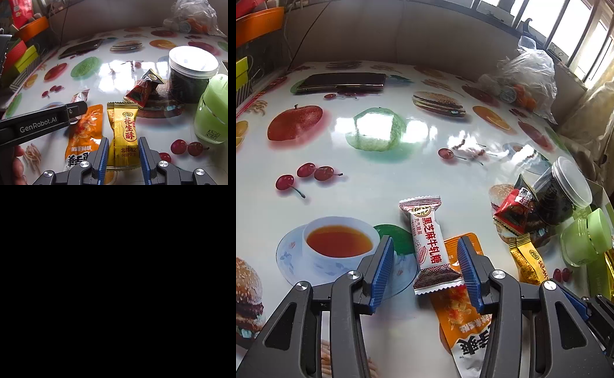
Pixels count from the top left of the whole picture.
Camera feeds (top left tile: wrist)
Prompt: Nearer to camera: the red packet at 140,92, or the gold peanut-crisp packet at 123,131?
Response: the gold peanut-crisp packet

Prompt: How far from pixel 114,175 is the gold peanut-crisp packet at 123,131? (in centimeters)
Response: about 5.2 cm

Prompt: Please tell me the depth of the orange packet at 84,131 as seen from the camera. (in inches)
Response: about 6.0 in

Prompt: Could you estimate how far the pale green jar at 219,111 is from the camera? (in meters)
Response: about 0.075 m

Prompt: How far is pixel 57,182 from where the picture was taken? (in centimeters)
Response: about 5.7 cm

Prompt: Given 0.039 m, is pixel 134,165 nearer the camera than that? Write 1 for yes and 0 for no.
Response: 0

